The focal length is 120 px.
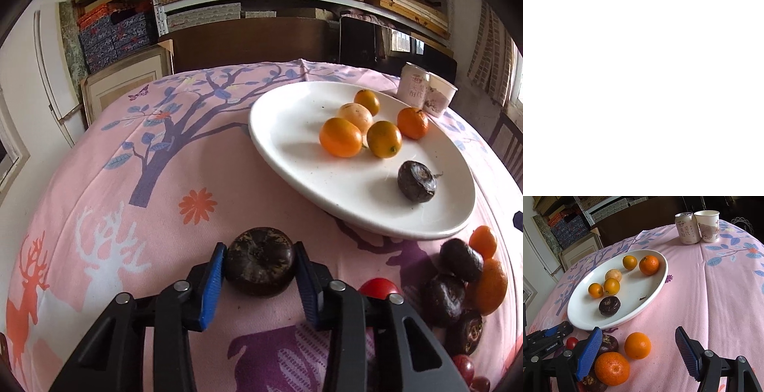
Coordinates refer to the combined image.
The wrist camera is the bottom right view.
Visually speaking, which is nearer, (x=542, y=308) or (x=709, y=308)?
(x=709, y=308)

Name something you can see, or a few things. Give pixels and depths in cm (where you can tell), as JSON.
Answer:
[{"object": "white plate", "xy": [654, 298]}, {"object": "loose tangerines", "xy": [612, 368], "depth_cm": 12.3}]

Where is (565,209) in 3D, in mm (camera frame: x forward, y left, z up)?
(1082, 977, 1097)

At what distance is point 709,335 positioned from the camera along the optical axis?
14.1 cm

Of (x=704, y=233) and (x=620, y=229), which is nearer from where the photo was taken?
(x=704, y=233)

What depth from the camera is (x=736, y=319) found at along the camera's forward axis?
0.443ft

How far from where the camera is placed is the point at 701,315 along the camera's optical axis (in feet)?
0.55

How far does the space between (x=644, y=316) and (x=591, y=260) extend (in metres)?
0.47

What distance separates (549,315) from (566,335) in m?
0.21

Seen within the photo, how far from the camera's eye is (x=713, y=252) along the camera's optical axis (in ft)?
0.83

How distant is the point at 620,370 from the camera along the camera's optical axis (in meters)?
0.13

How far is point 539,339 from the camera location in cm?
19.7

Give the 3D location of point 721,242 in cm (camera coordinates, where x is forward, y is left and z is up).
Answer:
(26.5, -21.1, 13.7)

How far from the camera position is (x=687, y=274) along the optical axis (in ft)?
0.79

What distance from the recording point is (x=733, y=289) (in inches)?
6.54

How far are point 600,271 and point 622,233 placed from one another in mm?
880

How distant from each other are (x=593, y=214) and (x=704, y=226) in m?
1.19

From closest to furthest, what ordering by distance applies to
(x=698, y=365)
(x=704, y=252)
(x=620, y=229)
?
(x=698, y=365)
(x=704, y=252)
(x=620, y=229)
